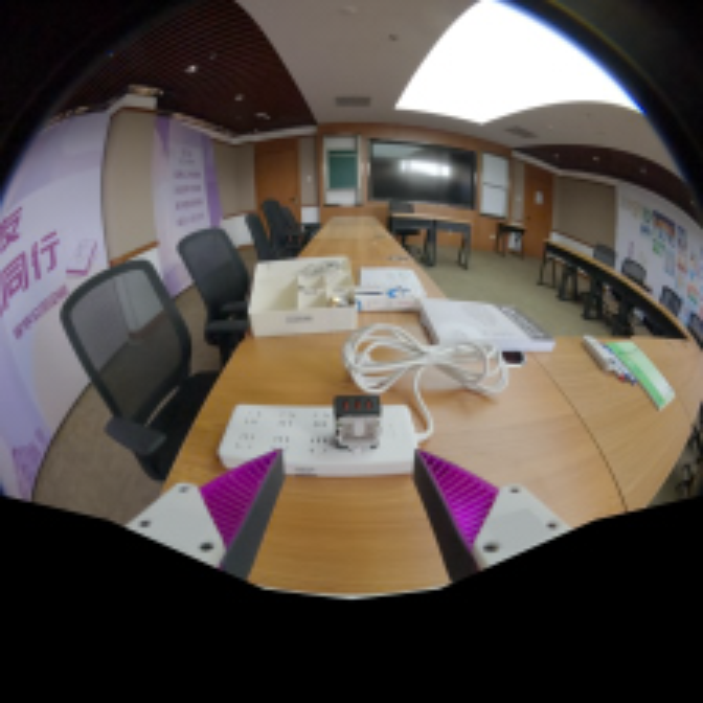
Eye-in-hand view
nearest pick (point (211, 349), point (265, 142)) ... point (211, 349)
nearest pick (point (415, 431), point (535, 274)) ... point (415, 431)
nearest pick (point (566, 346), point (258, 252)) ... point (566, 346)
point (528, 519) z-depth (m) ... 0.07
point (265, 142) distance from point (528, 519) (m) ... 6.21
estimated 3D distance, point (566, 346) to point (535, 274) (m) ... 4.69
